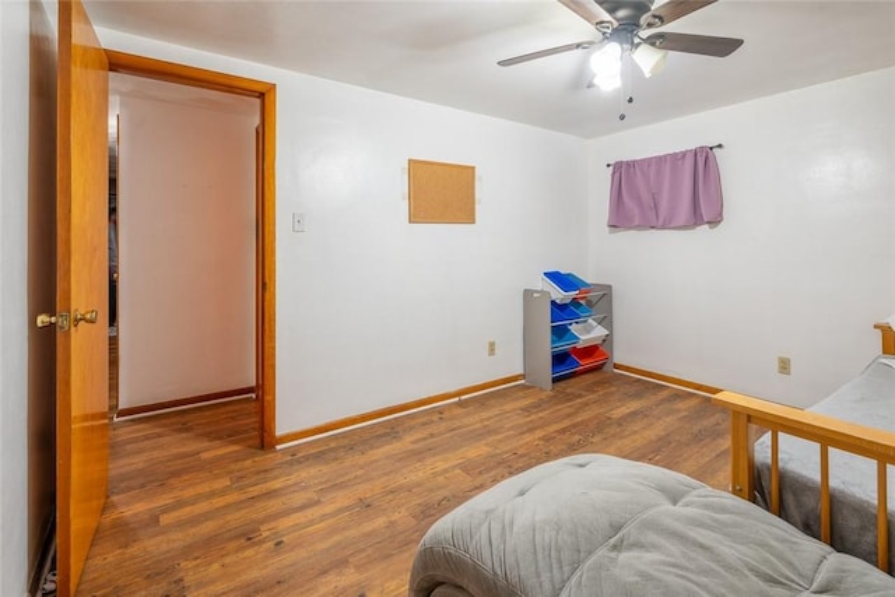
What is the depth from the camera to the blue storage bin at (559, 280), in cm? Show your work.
Edges: (548, 270), (576, 292)
Real span parallel to the image plane: about 30.4 cm
Span in the image = sqrt((576 - 548)^2 + (292 - 270)^2) = 36 px
Focal length: about 450 px
Depth = focal length * real span / span in the image = 450 * 30.4 / 36 = 380.0 cm
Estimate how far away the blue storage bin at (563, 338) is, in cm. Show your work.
Edges: (550, 339), (578, 339)
Real span parallel to the image plane: about 23.6 cm
Span in the image = 578 - 550 = 28 px
Depth = focal length * real span / span in the image = 450 * 23.6 / 28 = 379.3 cm
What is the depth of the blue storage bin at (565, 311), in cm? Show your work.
Edges: (550, 315), (580, 315)
Real span parallel to the image plane: about 25.2 cm
Span in the image = 580 - 550 = 30 px
Depth = focal length * real span / span in the image = 450 * 25.2 / 30 = 378.0 cm
